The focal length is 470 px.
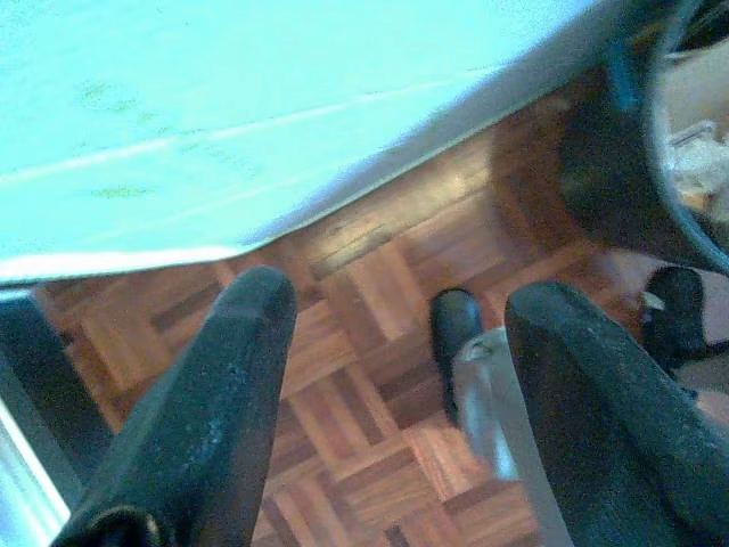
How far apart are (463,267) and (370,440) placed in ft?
0.923

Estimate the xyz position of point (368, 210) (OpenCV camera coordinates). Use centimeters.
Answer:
(0.1, -8.7, 61.9)

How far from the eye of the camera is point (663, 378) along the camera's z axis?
65 mm

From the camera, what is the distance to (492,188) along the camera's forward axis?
1.988 ft

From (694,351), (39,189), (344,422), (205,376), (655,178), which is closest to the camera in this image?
(205,376)

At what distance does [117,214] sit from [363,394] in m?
0.482

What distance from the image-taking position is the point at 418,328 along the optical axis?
0.634 metres

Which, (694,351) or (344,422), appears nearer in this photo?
(694,351)

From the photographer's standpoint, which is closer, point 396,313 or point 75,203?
point 75,203

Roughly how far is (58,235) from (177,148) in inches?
3.42

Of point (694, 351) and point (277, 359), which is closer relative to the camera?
point (277, 359)

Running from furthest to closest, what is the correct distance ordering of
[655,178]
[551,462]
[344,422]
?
[344,422]
[655,178]
[551,462]

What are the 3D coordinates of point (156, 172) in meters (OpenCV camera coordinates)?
(-0.093, -0.045, 0.200)

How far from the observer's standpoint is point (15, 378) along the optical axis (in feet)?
1.938

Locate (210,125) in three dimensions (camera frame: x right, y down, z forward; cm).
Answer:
(-6.3, -5.9, 18.1)

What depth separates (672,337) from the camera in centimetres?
54.7

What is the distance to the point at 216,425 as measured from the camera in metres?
0.057

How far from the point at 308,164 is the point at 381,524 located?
571mm

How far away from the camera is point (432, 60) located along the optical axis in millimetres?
238

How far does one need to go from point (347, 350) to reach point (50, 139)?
0.529 meters

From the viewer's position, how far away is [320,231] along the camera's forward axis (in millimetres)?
626

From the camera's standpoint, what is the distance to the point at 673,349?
0.541 meters

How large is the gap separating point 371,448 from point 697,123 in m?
0.549
